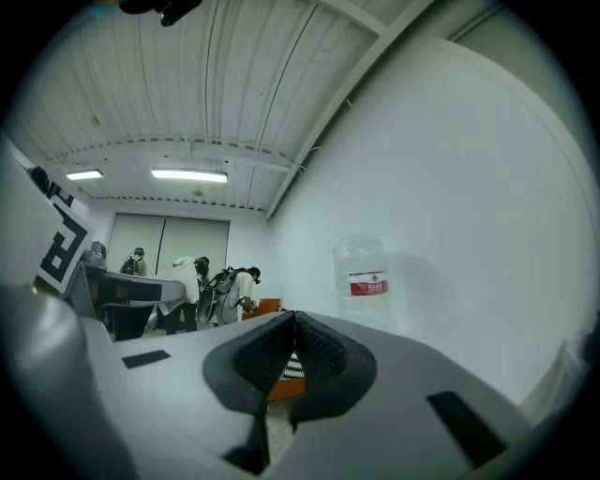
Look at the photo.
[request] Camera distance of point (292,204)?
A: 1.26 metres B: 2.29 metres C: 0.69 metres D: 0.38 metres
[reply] B
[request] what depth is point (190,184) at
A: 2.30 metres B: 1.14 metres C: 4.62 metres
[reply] A
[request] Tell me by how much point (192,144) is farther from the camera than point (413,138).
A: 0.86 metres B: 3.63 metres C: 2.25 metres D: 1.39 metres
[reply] A
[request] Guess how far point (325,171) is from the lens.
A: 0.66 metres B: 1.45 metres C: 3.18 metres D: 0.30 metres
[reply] B
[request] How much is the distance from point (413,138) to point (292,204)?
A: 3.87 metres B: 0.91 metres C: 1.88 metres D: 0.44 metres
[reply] C
